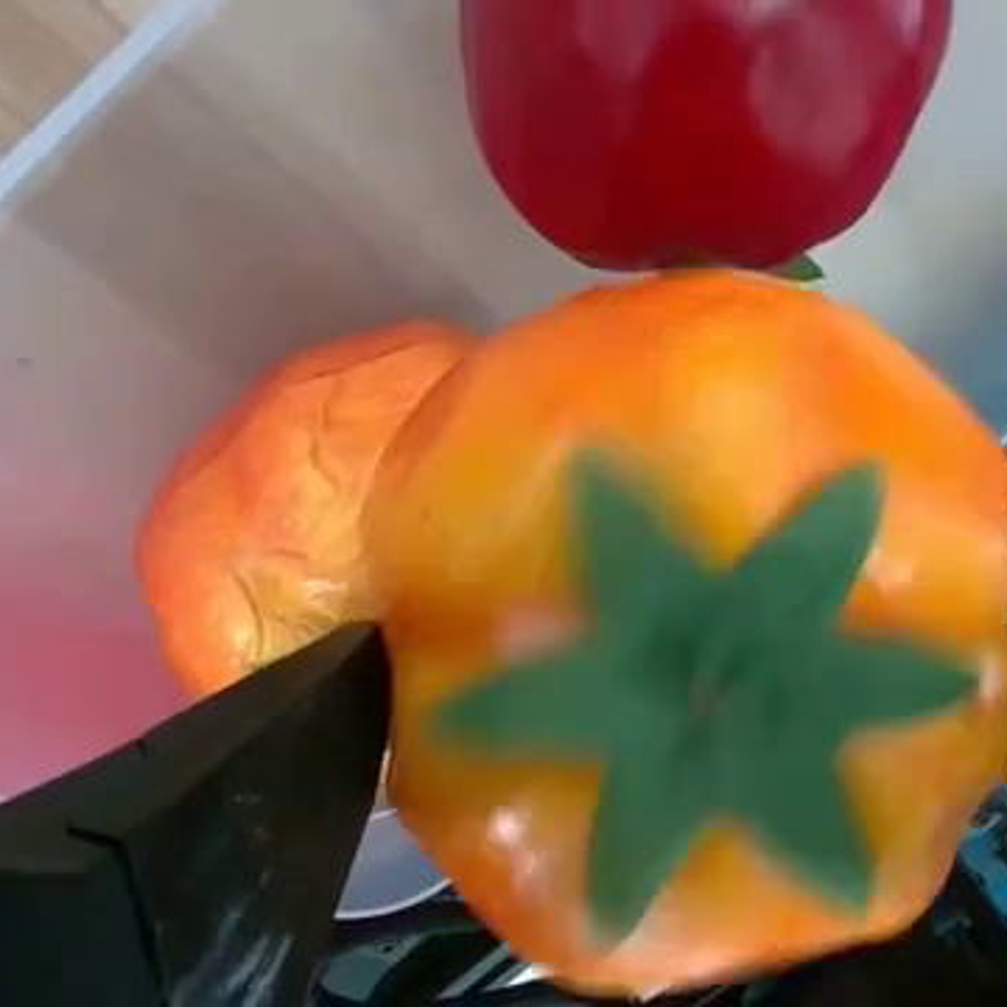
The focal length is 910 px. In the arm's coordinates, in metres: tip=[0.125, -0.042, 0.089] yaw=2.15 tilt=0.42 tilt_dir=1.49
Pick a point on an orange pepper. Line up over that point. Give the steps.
Orange pepper: at (700, 616)
Spot straight below the gripper: (503, 339)
Offset right in the picture: about -0.008 m, ignoring height (the point only appears right of the landing spot because of the viewpoint)
Offset up in the picture: about 0.023 m, ignoring height (the point only appears below the landing spot because of the viewpoint)
Picture right, in the arm's axes = (cos(yaw), sin(yaw)) = (cos(2.15), sin(2.15)) = (-0.547, 0.837)
Picture up, in the arm's axes = (-sin(yaw), cos(yaw)) = (-0.837, -0.547)
Move = offset right * picture right + offset up * picture up = -0.008 * (-0.547, 0.837) + 0.023 * (-0.837, -0.547) = (-0.015, -0.019) m
Goal = tip + move = (0.125, -0.042) + (-0.015, -0.019) = (0.110, -0.061) m
Distance to move = sqrt((-0.015)^2 + (-0.019)^2) = 0.024 m
Lined up to begin with (within 0.02 m)? 0.024 >= 0.02, so no
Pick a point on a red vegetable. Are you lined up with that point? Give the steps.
Red vegetable: at (703, 113)
Spot straight below the gripper: (503, 339)
Offset right in the picture: about 0.012 m
Offset up in the picture: about 0.055 m
Picture right, in the arm's axes = (cos(yaw), sin(yaw)) = (cos(2.15), sin(2.15)) = (-0.547, 0.837)
Picture up, in the arm's axes = (-sin(yaw), cos(yaw)) = (-0.837, -0.547)
Move = offset right * picture right + offset up * picture up = 0.012 * (-0.547, 0.837) + 0.055 * (-0.837, -0.547) = (-0.053, -0.020) m
Goal = tip + move = (0.125, -0.042) + (-0.053, -0.020) = (0.072, -0.062) m
Distance to move = sqrt((-0.053)^2 + (-0.020)^2) = 0.057 m
Lined up (within 0.02 m)? 0.057 >= 0.02, so no
